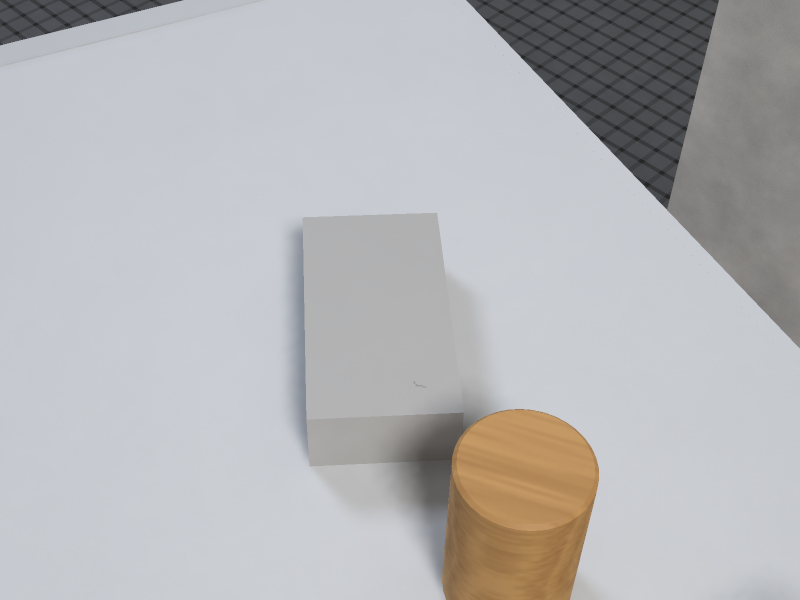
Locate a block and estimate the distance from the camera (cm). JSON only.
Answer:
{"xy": [378, 341], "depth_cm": 23.8}

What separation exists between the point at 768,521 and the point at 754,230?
0.671 m

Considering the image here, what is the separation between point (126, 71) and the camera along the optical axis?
32.4 cm

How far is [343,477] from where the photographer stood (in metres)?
0.233

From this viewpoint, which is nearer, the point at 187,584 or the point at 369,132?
the point at 187,584

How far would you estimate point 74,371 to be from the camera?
25.1cm

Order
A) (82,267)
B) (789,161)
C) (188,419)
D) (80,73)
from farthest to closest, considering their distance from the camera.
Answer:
(789,161), (80,73), (82,267), (188,419)

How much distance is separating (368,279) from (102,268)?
0.066 metres

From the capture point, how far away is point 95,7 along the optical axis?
95.39 inches

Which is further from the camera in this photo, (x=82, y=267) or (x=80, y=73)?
(x=80, y=73)

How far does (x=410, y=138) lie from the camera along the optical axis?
30.6cm

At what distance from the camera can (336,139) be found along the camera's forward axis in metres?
0.305

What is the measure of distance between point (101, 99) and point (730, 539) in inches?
7.74

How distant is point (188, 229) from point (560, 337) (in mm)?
92

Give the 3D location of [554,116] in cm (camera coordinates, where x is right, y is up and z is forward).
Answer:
(4.1, 4.9, 31.4)

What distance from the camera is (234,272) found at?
27.2 centimetres

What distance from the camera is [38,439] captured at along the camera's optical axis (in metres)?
0.238

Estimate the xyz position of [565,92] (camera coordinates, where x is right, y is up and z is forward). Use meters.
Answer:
(0.318, 0.398, 2.254)
